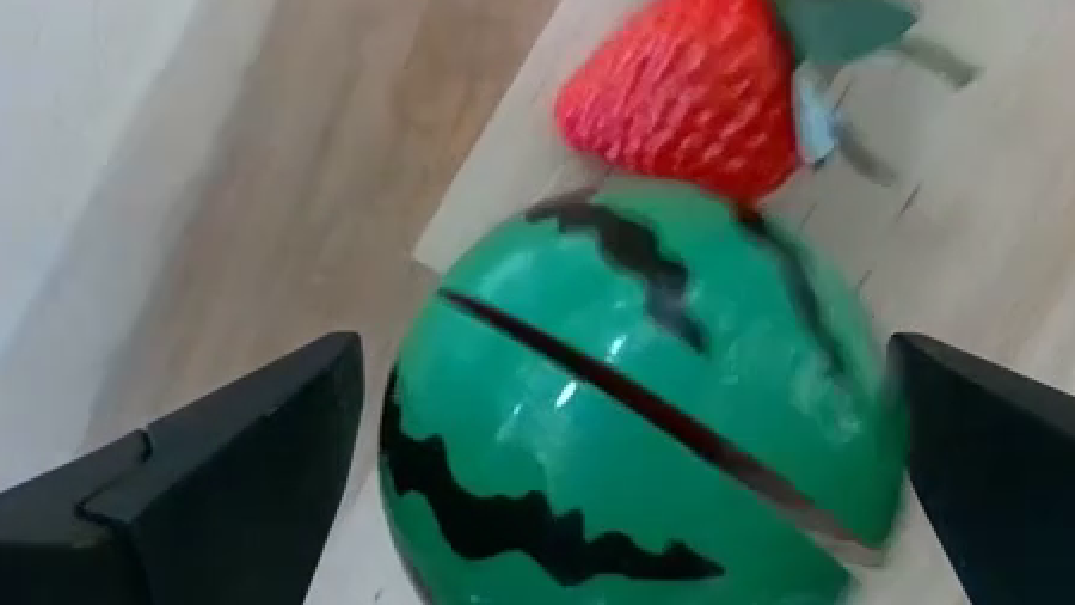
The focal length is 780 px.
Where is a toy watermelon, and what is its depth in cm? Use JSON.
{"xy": [639, 412], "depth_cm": 7.3}
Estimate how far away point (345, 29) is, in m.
0.11
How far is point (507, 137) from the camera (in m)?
0.12
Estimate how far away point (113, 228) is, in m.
0.11
